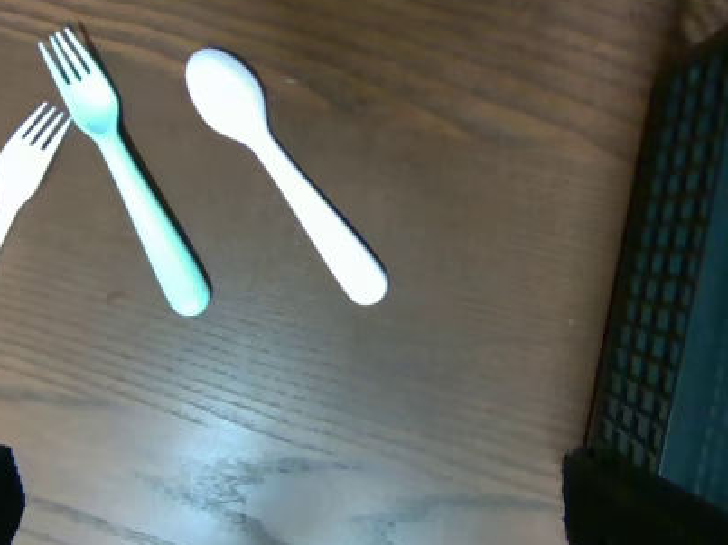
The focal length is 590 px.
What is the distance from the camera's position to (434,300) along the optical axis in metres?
0.319

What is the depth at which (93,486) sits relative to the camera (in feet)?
1.013

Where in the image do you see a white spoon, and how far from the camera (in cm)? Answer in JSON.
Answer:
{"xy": [289, 188], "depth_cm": 30.6}

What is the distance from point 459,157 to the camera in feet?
1.034

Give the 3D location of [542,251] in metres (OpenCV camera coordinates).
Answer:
(0.092, -0.011, 0.323)

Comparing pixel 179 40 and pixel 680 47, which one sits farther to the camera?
pixel 680 47

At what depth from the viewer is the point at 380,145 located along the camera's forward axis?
0.311 meters

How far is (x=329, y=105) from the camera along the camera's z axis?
1.006 feet

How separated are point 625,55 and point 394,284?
16.7 centimetres

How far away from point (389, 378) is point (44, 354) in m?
0.189

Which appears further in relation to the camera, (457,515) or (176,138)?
(457,515)

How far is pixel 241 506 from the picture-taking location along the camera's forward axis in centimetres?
31.7

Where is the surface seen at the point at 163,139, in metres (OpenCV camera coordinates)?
(-0.106, -0.070, 0.299)

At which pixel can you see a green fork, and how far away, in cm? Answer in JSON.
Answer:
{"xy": [127, 179], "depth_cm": 29.5}

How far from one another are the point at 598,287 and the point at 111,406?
10.60 inches

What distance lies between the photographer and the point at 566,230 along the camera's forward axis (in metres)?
0.323

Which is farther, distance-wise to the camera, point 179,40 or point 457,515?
point 457,515

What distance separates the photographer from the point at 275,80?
303mm

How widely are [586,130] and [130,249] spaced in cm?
24.7
